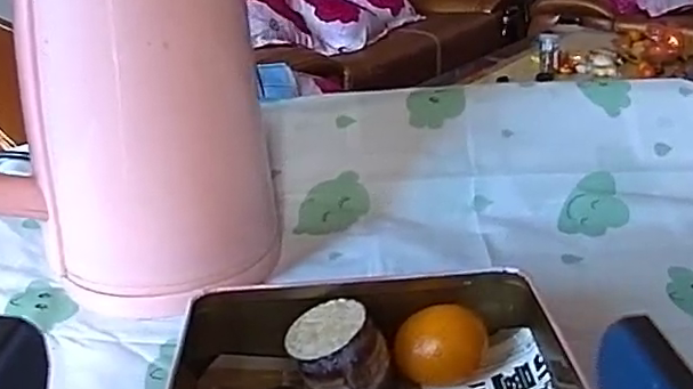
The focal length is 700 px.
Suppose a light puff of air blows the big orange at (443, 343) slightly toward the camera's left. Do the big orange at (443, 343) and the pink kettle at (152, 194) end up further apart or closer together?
closer together
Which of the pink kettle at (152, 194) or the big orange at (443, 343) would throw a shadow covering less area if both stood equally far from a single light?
the big orange
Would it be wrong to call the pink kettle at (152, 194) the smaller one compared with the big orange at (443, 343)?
yes
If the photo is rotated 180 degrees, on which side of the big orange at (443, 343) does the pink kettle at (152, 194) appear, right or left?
right
